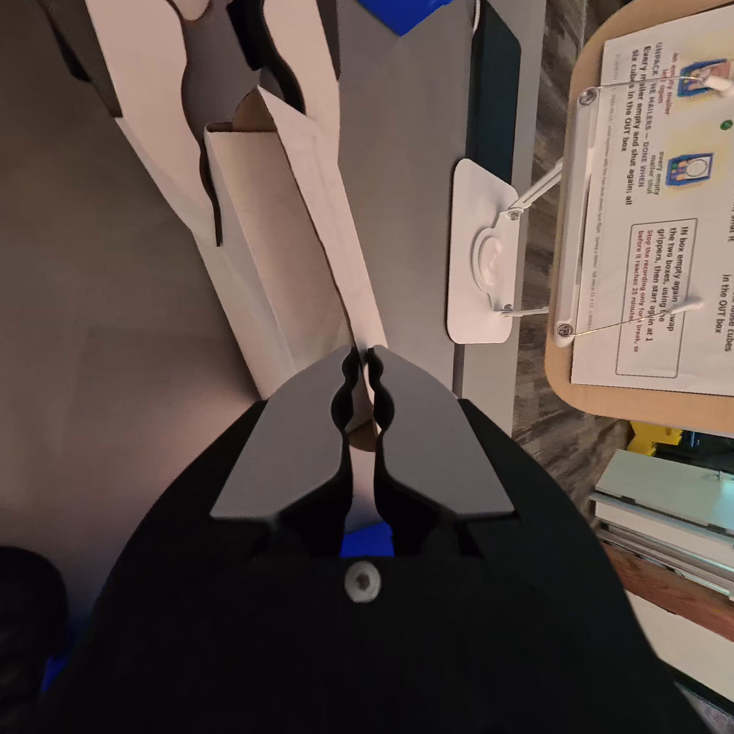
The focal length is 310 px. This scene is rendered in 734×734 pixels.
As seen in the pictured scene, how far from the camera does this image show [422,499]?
6.7 centimetres

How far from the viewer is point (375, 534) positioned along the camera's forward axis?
323mm

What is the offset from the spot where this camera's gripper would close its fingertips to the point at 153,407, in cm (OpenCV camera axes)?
(-14.1, 3.4, 6.0)

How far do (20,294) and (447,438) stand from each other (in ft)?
0.746

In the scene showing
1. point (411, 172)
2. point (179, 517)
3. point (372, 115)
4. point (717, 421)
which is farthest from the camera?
point (411, 172)

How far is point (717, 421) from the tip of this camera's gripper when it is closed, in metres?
0.302

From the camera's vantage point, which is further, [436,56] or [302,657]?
[436,56]

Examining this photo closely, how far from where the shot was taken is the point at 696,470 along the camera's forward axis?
134.44 inches

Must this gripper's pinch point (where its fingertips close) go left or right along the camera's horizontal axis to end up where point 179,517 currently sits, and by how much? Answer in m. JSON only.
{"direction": "left", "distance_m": 0.037}

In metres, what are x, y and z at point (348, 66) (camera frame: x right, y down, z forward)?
(-0.016, -0.263, 0.270)

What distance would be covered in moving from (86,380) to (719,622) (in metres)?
3.144

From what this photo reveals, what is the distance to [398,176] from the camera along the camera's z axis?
12.53 inches

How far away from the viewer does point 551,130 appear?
206.7 centimetres

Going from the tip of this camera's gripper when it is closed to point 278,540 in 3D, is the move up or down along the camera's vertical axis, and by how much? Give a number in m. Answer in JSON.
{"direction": "down", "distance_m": 0.040}

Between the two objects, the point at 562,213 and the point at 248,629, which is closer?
the point at 248,629

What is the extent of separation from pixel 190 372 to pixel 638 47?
425mm

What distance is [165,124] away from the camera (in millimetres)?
119

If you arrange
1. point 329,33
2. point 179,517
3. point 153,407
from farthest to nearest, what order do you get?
point 153,407, point 329,33, point 179,517

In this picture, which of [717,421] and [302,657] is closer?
[302,657]

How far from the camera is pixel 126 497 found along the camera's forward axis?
0.658 feet

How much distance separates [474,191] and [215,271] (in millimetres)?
349

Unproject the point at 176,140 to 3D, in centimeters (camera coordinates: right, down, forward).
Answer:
(-7.6, -9.1, 12.3)

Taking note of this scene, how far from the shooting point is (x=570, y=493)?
9.814 feet

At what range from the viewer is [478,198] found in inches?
15.80

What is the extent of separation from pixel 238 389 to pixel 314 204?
0.512 ft

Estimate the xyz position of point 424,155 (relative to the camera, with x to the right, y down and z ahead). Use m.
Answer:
(0.064, -0.232, 0.338)

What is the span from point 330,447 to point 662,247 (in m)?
0.323
